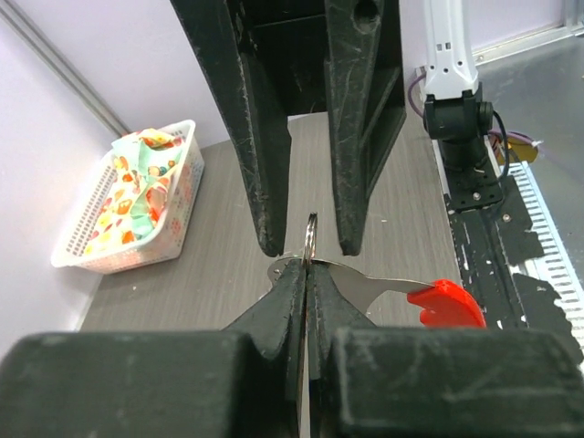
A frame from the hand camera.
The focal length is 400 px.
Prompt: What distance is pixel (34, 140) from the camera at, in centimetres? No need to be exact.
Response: 81 centimetres.

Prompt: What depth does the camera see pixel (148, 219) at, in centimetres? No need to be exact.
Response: 69 centimetres.

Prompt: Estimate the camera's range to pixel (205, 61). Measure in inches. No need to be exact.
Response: 5 inches.

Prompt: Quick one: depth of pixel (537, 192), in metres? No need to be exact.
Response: 0.54 metres.

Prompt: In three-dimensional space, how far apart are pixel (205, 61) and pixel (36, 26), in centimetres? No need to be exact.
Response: 94 centimetres.

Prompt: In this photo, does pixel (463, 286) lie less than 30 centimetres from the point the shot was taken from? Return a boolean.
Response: False

